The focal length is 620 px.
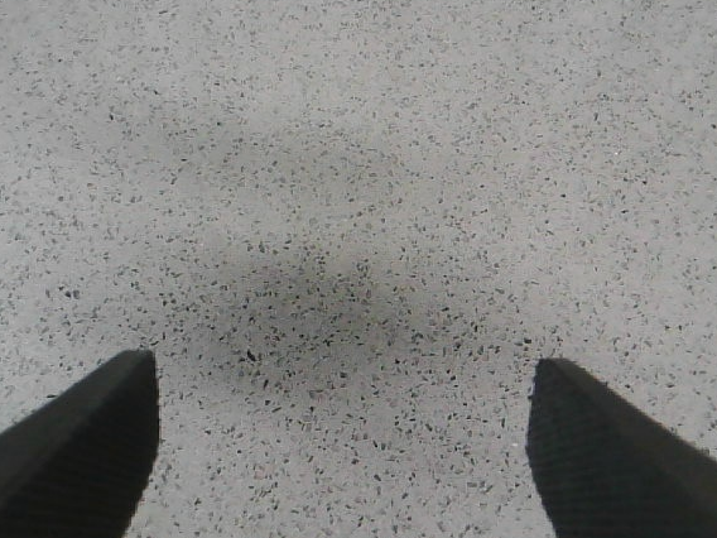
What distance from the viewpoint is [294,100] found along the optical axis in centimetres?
31.4

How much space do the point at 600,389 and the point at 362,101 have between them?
0.788ft

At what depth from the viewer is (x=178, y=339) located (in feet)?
0.876

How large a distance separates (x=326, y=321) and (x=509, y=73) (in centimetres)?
16.4

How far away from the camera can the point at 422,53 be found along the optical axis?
12.88 inches

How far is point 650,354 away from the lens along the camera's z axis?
271 millimetres

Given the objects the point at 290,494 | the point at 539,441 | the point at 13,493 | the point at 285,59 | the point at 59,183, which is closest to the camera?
the point at 13,493

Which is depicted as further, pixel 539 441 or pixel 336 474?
pixel 336 474

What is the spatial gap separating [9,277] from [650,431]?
0.270 metres

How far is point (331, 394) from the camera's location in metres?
0.260

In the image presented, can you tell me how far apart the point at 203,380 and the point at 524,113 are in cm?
20.2

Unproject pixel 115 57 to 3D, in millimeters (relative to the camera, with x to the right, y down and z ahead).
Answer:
(-126, -110, 320)

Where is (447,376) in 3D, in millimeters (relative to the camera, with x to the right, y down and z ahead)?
(37, 45, 264)

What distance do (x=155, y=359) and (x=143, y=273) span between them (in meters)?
0.181

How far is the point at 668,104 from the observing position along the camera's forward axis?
0.320 meters

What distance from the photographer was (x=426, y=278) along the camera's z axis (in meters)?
0.280

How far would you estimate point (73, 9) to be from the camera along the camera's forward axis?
1.084 ft

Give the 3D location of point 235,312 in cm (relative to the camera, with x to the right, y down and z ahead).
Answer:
(-5.4, 1.9, 27.2)

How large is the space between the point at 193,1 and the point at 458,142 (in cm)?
16.4

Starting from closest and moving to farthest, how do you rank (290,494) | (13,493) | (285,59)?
(13,493)
(290,494)
(285,59)

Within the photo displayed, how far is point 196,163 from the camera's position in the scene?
0.299 metres

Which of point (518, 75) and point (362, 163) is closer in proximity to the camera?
point (362, 163)

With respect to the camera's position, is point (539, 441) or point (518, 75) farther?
point (518, 75)
